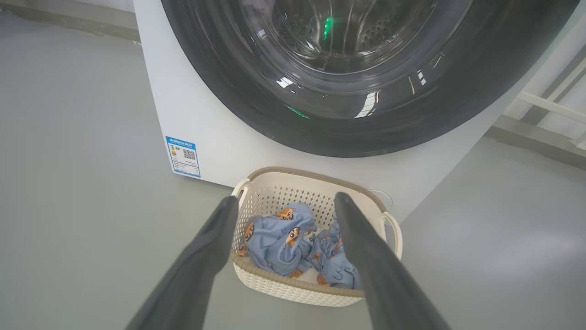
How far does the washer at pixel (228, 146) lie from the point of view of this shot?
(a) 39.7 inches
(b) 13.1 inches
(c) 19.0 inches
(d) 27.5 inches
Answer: (c) 19.0 inches
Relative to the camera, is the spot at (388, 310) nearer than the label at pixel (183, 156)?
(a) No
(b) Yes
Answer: (b) Yes
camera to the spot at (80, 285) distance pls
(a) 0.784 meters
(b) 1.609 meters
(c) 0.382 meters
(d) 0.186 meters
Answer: (c) 0.382 meters
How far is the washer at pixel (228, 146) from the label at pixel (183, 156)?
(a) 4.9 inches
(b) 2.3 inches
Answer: (a) 4.9 inches
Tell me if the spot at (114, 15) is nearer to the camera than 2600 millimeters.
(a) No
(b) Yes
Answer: (b) Yes
